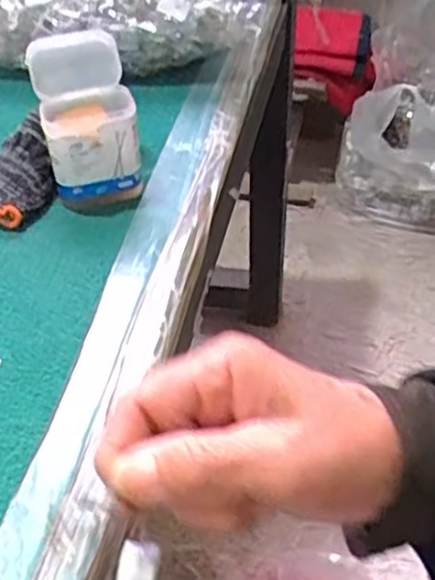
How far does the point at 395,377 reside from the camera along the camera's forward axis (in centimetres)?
117.7

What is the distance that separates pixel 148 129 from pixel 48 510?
36.3cm

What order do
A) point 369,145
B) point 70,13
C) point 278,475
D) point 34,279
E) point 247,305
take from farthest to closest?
point 369,145, point 247,305, point 70,13, point 34,279, point 278,475

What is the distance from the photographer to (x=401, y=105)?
1.414 m

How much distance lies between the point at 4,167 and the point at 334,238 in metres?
1.060

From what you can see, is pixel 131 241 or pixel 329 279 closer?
pixel 131 241

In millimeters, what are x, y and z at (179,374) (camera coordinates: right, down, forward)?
(-14, 31, 262)

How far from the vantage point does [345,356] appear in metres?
1.224

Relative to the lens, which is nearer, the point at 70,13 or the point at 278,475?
the point at 278,475

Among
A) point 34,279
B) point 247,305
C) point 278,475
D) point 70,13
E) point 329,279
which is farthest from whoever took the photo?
point 329,279

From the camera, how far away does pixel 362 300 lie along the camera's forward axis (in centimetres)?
132.3

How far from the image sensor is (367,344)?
1.240 meters

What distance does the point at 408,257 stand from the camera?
142.4 centimetres

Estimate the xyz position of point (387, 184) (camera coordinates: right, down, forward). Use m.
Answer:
(0.331, -0.204, 1.461)

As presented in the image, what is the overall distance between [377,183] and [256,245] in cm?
40.7

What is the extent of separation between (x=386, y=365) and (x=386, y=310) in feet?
0.461

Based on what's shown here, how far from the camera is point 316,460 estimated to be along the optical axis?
0.241m

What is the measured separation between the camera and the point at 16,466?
35.8 centimetres

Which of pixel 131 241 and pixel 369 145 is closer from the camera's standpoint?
pixel 131 241

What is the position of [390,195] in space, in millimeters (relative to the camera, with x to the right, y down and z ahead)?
(340, -184, 1476)

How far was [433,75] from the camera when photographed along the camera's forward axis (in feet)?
5.127

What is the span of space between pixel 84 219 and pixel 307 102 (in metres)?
1.048

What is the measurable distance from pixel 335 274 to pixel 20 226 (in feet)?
3.136
